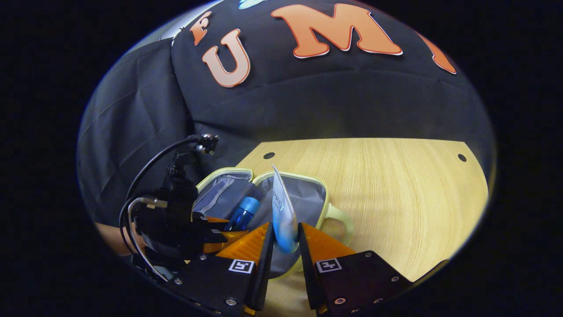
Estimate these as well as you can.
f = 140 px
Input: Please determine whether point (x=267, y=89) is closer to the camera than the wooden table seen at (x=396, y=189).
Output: Nope
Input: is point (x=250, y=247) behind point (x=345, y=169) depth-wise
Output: Nope
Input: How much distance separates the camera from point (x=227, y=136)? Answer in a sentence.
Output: Along the camera's viewing axis, point (x=227, y=136) is 742 mm out.
